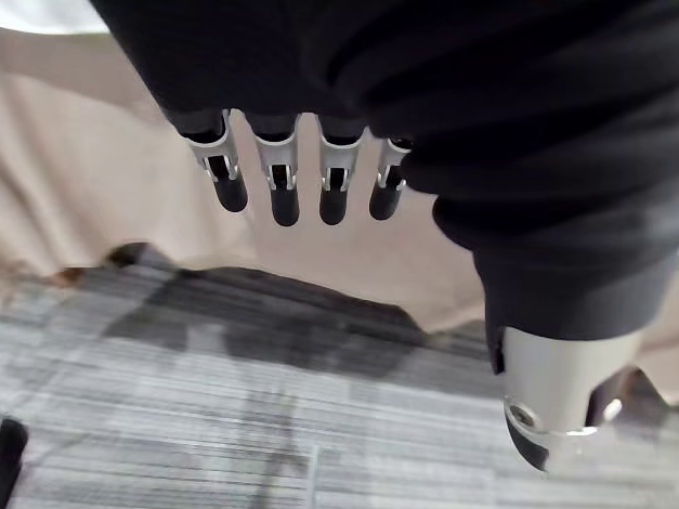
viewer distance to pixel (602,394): 7.0 centimetres
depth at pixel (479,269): 7.3 centimetres
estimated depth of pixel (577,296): 5.9 centimetres
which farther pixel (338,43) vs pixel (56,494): pixel (56,494)
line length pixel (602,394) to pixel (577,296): 3.0 centimetres
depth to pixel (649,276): 5.4 centimetres
